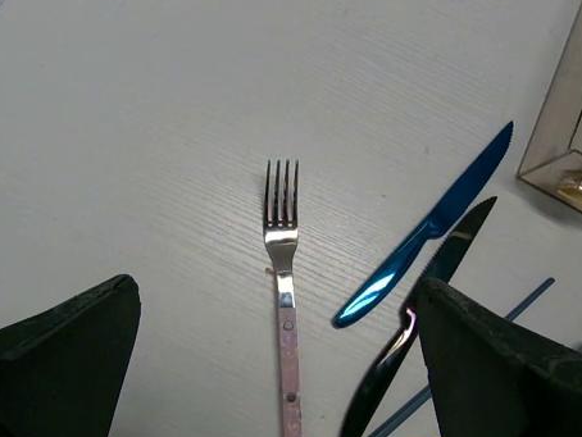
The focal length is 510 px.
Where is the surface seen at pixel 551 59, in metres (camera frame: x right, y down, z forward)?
(0.220, -0.134, 0.422)

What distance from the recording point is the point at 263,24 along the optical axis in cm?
38.5

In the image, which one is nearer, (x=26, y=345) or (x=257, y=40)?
(x=26, y=345)

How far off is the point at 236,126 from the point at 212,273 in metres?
0.108

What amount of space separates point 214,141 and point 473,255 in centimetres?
20.9

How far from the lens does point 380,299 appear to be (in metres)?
0.355

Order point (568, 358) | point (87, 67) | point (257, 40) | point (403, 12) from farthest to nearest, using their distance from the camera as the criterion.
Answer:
point (403, 12) → point (257, 40) → point (87, 67) → point (568, 358)

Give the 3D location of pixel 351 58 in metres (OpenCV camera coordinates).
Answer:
(0.047, -0.124, 0.391)

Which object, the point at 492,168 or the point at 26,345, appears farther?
the point at 492,168

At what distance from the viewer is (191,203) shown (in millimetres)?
349

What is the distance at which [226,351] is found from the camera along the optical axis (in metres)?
0.333

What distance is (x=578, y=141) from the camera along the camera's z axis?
410mm

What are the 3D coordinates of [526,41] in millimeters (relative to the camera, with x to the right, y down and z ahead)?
(197, -148, 421)

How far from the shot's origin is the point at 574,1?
0.437 m

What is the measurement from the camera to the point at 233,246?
34.8 cm

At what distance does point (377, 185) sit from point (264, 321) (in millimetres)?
129

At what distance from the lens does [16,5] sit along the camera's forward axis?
358 mm

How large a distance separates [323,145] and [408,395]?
18.8 cm

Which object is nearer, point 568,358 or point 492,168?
point 568,358

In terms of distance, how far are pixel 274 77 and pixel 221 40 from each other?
0.048m

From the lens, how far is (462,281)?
370 mm

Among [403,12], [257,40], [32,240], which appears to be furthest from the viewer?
[403,12]

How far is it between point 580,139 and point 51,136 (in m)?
0.407
